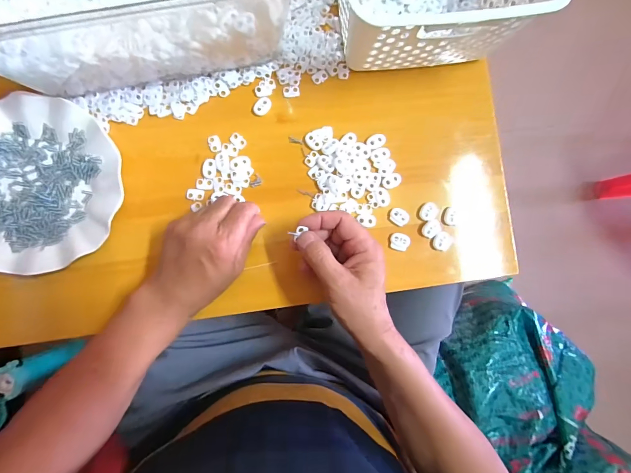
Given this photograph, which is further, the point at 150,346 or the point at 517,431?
the point at 517,431

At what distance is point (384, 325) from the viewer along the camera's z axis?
0.33 meters

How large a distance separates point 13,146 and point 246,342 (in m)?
0.35

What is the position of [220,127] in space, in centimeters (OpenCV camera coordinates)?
(-10.9, -12.5, 39.2)

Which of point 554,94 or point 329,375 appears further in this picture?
point 554,94

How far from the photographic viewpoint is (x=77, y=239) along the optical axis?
0.35 m

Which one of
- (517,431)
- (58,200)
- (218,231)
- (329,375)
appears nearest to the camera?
(218,231)

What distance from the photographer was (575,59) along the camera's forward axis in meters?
1.16

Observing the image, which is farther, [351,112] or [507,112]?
[507,112]

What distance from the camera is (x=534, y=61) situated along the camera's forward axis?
1.27m

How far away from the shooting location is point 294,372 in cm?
43.1

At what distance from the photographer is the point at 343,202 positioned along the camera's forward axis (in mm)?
395

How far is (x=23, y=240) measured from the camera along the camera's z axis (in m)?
0.36

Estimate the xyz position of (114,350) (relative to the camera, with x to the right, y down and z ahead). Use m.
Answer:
(-0.183, 0.104, 0.310)

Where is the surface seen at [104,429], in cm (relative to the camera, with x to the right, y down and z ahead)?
(-19.8, 18.1, 31.9)

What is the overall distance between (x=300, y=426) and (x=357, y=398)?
11.5 centimetres

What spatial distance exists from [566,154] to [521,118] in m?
0.24

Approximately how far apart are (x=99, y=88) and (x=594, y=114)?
1.37m

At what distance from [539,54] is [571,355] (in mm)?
1131

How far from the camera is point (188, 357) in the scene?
1.437 ft

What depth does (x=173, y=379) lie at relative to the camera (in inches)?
16.78

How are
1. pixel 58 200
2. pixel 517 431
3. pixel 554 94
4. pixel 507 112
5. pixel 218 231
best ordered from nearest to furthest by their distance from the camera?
pixel 218 231 < pixel 58 200 < pixel 517 431 < pixel 554 94 < pixel 507 112

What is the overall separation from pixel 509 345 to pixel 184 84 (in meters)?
0.69
